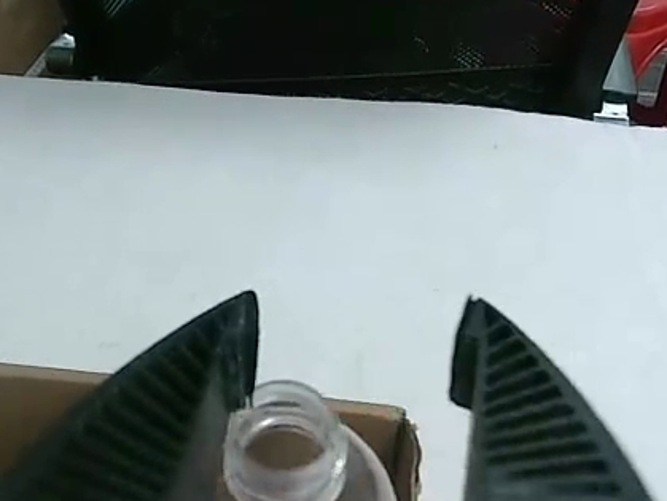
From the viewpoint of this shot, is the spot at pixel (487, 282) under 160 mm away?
Nope
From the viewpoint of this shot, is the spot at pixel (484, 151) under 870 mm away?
Yep
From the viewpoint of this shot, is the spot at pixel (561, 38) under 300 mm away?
Nope
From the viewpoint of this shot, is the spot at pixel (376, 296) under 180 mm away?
Nope
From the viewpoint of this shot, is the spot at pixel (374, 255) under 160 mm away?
Nope
